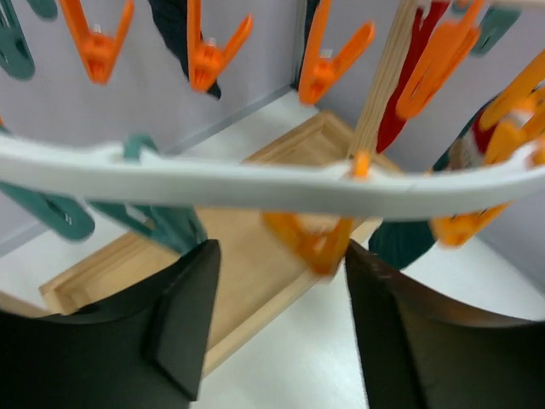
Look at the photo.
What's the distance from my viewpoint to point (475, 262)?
56.1 centimeters
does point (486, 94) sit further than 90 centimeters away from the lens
No
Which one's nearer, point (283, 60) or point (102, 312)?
Point (102, 312)
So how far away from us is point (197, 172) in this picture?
7.8 centimeters
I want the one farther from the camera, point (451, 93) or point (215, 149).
Point (215, 149)
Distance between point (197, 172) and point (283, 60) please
70.6 centimeters
